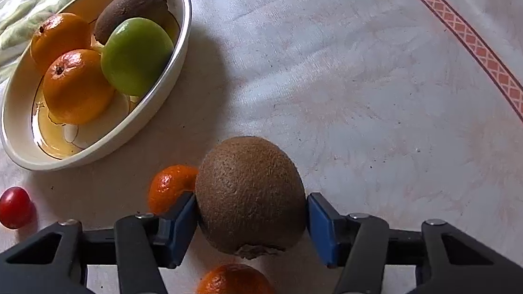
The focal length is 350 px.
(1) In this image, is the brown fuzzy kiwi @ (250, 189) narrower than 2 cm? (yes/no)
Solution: no
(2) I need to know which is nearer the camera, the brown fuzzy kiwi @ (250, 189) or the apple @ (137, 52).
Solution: the brown fuzzy kiwi
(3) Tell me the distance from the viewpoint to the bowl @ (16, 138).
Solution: approx. 25.0 cm
